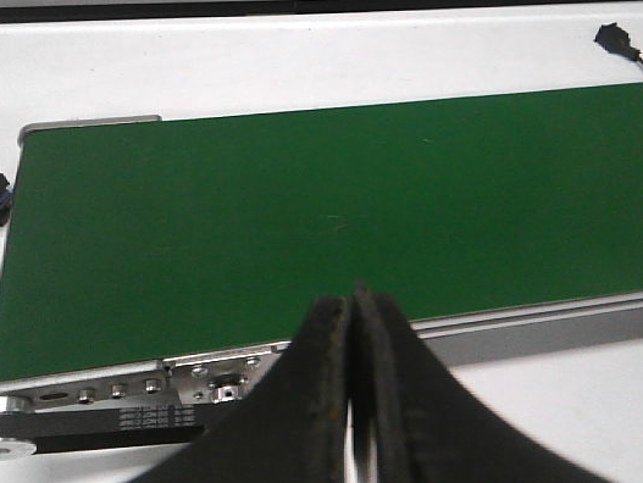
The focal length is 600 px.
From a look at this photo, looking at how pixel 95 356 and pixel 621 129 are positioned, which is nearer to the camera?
pixel 95 356

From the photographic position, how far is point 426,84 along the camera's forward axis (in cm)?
48.5

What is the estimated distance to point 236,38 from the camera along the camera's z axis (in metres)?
0.50

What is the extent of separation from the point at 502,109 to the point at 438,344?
0.522 ft

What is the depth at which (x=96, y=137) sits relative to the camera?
35.2 cm

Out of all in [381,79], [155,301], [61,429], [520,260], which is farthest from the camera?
[381,79]

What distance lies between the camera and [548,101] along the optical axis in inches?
15.07

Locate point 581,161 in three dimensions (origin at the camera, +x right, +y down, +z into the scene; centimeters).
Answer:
(15.8, -4.9, 35.7)

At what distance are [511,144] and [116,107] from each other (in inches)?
11.40

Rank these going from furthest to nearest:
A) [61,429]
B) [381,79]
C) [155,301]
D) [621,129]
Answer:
[381,79] → [621,129] → [155,301] → [61,429]

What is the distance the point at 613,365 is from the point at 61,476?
12.33 inches

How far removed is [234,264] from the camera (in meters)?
0.31

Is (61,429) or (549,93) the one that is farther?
(549,93)

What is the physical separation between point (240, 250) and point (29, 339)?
10.4 centimetres

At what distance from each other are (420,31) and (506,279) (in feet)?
0.96

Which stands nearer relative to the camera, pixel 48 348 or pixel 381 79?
pixel 48 348

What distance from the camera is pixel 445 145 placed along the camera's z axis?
0.36 metres

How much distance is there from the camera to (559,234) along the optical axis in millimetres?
329

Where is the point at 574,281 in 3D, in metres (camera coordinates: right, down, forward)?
(0.133, 0.021, 0.313)

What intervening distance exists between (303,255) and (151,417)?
0.340ft

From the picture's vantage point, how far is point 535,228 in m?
0.33

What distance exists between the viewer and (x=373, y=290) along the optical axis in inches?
11.89

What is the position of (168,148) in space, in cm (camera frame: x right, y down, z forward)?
(-8.9, -5.4, 35.0)
